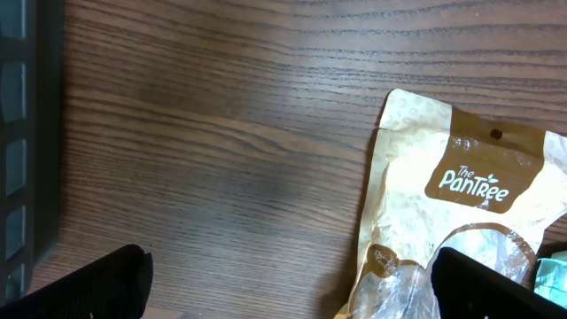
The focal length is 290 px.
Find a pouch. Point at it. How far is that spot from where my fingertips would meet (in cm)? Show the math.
Where the fingertips would meet: pixel (281, 261), depth ≈ 9.5 cm
Pouch: pixel (453, 221), depth ≈ 20.2 cm
Ahead = object depth - fingertip depth = 20.2 - 9.5 = 10.7 cm
Right of the fingertips ≈ 12.0 cm
Down from the fingertips ≈ 0.9 cm
Straight-line distance = √(ahead² + right² + down²) = √(10.7² + 12.0² + 0.9²) = 16.1 cm
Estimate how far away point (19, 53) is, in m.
0.13
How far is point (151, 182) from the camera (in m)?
0.20
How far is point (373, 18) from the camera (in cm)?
17.5
